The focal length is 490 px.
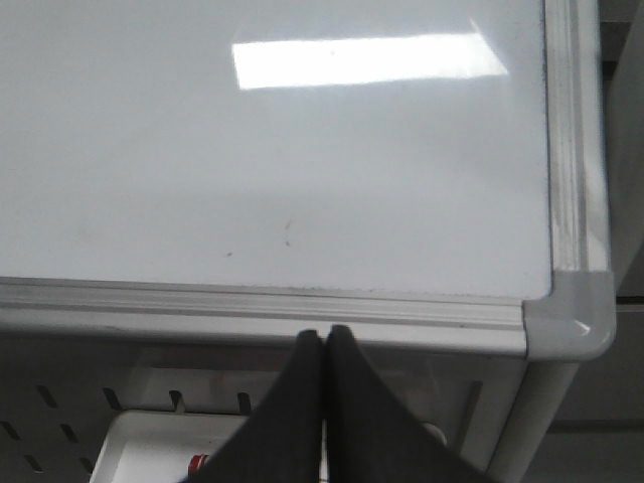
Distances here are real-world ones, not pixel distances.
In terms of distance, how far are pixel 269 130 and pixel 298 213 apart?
36mm

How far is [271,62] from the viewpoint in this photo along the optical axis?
197 mm

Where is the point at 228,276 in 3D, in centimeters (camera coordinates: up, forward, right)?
(-1.7, 18.1, -3.6)

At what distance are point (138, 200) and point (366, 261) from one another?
0.090 meters

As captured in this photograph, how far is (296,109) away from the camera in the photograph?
0.636 feet

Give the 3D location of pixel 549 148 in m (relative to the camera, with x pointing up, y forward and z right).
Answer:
(0.031, 0.186, 0.084)

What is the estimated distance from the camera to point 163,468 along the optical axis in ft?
0.984

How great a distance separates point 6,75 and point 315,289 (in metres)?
0.150

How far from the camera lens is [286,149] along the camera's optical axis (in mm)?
191

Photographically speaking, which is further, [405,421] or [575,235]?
[575,235]

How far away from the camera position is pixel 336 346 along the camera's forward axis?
10.1cm

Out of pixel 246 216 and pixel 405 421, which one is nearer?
pixel 405 421

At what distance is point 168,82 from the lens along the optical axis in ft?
0.644

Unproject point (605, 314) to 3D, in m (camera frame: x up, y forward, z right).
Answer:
(-0.029, 0.171, 0.096)

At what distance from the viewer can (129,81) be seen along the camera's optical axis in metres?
0.197

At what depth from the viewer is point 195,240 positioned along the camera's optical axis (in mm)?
185

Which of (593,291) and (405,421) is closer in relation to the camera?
(405,421)

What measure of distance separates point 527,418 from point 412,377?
9.3 centimetres

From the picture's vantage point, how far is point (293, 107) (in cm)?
19.4

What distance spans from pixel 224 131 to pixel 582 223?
13.8 centimetres

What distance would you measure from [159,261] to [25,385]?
180mm
